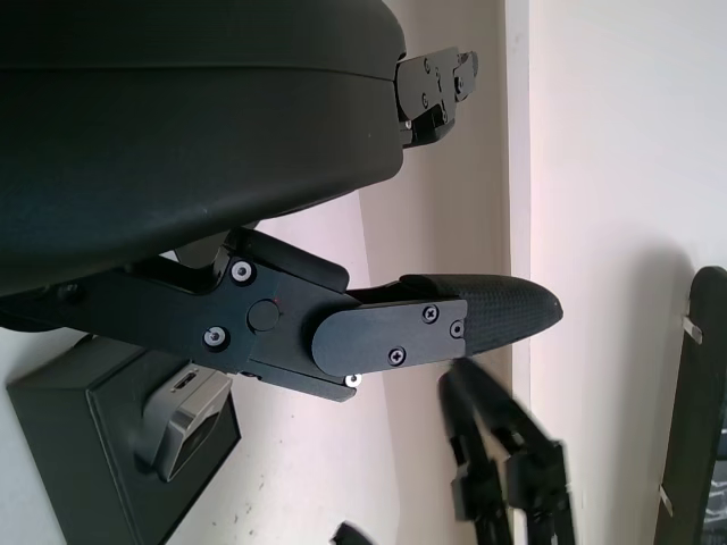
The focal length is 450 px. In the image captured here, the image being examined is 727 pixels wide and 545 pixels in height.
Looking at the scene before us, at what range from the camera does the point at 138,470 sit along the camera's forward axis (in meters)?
0.15

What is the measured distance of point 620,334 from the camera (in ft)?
1.78

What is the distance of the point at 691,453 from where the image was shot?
553 mm

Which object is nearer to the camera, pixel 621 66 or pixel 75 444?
pixel 75 444

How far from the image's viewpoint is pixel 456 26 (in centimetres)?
43.4

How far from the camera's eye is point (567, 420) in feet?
1.94

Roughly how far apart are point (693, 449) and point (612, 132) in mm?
404

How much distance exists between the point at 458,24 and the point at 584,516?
0.68 m

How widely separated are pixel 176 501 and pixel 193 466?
0.01m

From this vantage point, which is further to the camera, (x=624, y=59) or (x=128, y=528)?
(x=624, y=59)

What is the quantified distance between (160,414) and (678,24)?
554mm

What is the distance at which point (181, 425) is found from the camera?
0.16m

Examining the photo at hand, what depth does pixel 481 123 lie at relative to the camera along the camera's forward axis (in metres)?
0.46

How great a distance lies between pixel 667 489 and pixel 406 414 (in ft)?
1.21

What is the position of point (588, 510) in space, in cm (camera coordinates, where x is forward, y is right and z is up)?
(63.9, 32.8, -35.0)

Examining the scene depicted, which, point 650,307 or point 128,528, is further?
point 650,307

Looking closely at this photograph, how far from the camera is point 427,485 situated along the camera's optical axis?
2.213ft

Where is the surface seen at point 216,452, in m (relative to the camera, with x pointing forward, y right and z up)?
(0.197, -0.065, -0.082)

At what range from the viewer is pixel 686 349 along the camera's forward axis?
1.742 feet

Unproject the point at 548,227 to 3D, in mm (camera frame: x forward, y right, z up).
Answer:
(506, 211, 47)

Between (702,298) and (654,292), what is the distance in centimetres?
4.6
